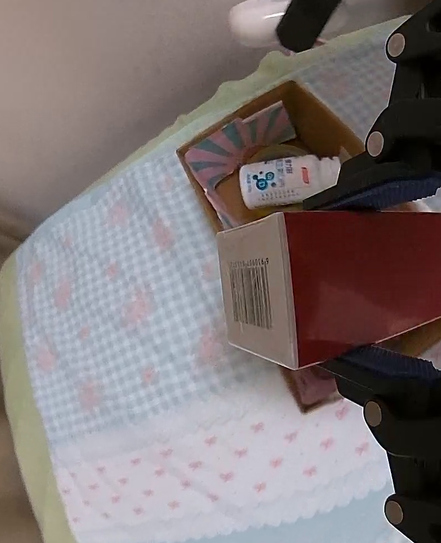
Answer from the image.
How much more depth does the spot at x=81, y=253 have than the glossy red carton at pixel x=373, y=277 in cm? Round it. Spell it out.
Forty centimetres

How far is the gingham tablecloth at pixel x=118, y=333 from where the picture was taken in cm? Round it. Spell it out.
Forty-three centimetres

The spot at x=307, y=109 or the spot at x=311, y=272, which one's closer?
The spot at x=311, y=272

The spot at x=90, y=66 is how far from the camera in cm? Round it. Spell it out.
Fifty-two centimetres

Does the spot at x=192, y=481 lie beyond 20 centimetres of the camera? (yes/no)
Yes

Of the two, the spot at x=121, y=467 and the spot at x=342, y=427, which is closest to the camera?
The spot at x=342, y=427

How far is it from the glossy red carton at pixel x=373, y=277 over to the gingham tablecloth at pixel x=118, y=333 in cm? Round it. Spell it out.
Thirty-nine centimetres

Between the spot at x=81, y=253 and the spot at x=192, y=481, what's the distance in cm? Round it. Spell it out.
Thirty-six centimetres

